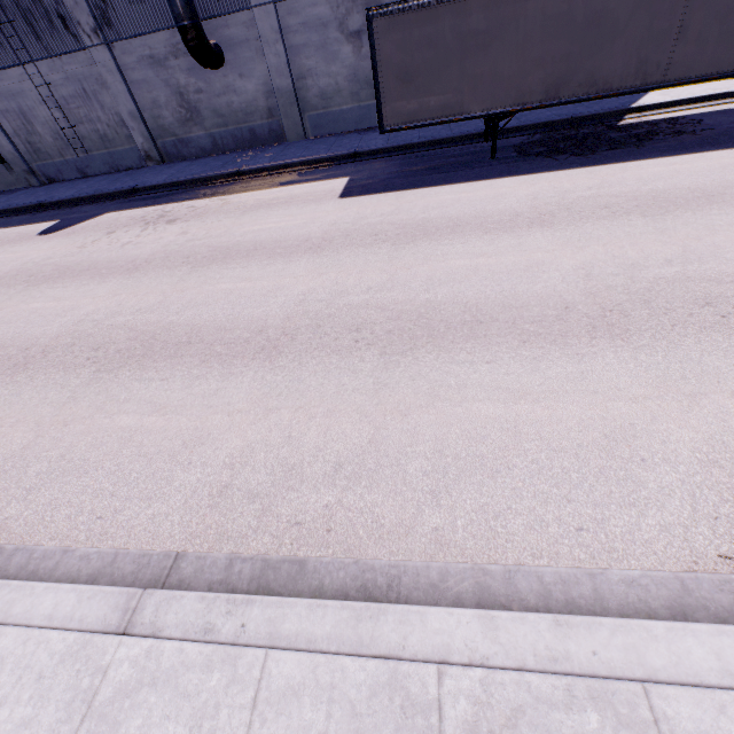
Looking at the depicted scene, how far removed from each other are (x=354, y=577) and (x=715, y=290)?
629 cm

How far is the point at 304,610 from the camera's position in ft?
9.39

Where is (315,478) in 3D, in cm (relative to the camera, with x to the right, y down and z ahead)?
(-56, 124, 406)

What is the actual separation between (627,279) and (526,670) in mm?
5745

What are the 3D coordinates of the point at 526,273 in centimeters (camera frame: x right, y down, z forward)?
(281, -164, 645)

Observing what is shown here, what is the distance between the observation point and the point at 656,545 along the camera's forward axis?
10.0 ft

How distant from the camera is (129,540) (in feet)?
12.7

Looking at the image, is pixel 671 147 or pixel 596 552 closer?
pixel 596 552

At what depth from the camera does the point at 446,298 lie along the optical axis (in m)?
6.27

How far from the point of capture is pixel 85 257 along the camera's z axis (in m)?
11.0

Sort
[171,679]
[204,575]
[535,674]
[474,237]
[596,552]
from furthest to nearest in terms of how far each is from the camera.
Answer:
[474,237], [204,575], [596,552], [171,679], [535,674]

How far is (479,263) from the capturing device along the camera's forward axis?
698 centimetres

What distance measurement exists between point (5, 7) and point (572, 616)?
28.1 meters

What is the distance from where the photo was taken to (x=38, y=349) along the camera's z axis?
7.27 m

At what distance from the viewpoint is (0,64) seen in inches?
690

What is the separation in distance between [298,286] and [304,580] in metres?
5.58

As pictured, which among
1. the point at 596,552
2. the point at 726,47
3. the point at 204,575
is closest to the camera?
the point at 596,552

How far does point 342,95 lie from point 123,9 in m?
9.79

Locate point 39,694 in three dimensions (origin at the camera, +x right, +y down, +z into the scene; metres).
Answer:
(-2.46, 2.46, 2.76)

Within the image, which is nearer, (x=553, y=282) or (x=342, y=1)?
(x=553, y=282)

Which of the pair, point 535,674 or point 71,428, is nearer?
point 535,674

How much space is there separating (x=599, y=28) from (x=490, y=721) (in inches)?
547

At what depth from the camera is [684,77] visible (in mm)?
9742
